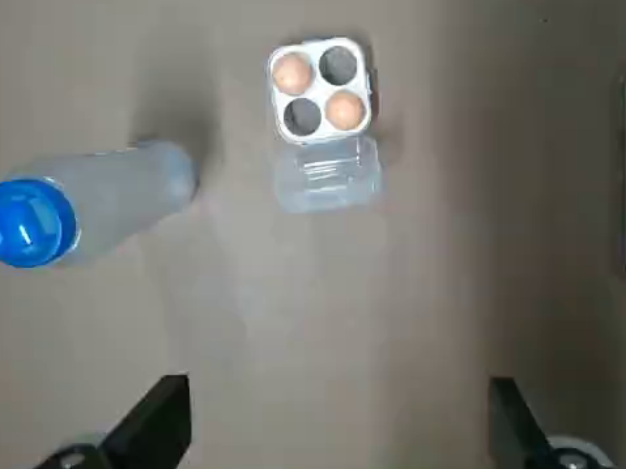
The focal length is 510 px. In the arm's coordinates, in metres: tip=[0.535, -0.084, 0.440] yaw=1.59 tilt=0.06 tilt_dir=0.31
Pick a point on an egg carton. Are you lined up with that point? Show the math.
Egg carton: at (305, 124)
Spot straight below the gripper: (361, 197)
Offset right in the image ≈ -0.061 m
Offset up in the image ≈ 0.079 m
Image right, in the arm's axes = (cos(yaw), sin(yaw)) = (cos(1.59), sin(1.59)) = (-0.019, 1.000)
Image up, in the arm's axes = (-sin(yaw), cos(yaw)) = (-1.000, -0.019)
Move = offset right × image right + offset up × image up = -0.061 × (-0.019, 1.000) + 0.079 × (-1.000, -0.019) = (-0.078, -0.063) m
New position = tip + move = (0.535, -0.084) + (-0.078, -0.063) = (0.457, -0.147) m
Distance to move = √((-0.078)² + (-0.063)²) = 0.100 m
Lined up (within 0.02 m)? 0.100 ≥ 0.02, so no
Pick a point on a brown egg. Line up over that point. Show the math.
Brown egg: at (345, 107)
Spot straight below the gripper: (361, 197)
Offset right in the image ≈ -0.015 m
Offset up in the image ≈ 0.096 m
Image right, in the arm's axes = (cos(yaw), sin(yaw)) = (cos(1.59), sin(1.59)) = (-0.019, 1.000)
Image up, in the arm's axes = (-sin(yaw), cos(yaw)) = (-1.000, -0.019)
Move = offset right × image right + offset up × image up = -0.015 × (-0.019, 1.000) + 0.096 × (-1.000, -0.019) = (-0.096, -0.017) m
New position = tip + move = (0.535, -0.084) + (-0.096, -0.017) = (0.439, -0.101) m
Distance to move = √((-0.096)² + (-0.017)²) = 0.097 m
Lined up to begin with (within 0.02 m)? 0.097 ≥ 0.02, so no
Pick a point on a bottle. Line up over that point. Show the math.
Bottle: at (63, 209)
Spot straight below the gripper: (361, 197)
Offset right in the image ≈ -0.205 m
Offset up in the image ≈ 0.023 m (measured parallel to the ground, though from here the point appears below the landing spot)
Image right, in the arm's axes = (cos(yaw), sin(yaw)) = (cos(1.59), sin(1.59)) = (-0.019, 1.000)
Image up, in the arm's axes = (-sin(yaw), cos(yaw)) = (-1.000, -0.019)
Move = offset right × image right + offset up × image up = -0.205 × (-0.019, 1.000) + 0.023 × (-1.000, -0.019) = (-0.019, -0.205) m
New position = tip + move = (0.535, -0.084) + (-0.019, -0.205) = (0.516, -0.289) m
Distance to move = √((-0.019)² + (-0.205)²) = 0.206 m
Lined up to begin with (within 0.02 m)? 0.206 ≥ 0.02, so no
